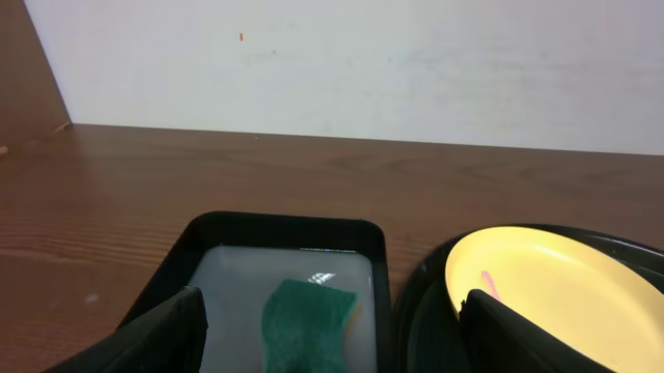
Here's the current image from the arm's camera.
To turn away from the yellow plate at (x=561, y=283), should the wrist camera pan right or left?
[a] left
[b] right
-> a
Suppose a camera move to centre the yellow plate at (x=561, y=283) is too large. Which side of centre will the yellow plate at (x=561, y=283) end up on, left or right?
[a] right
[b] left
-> b
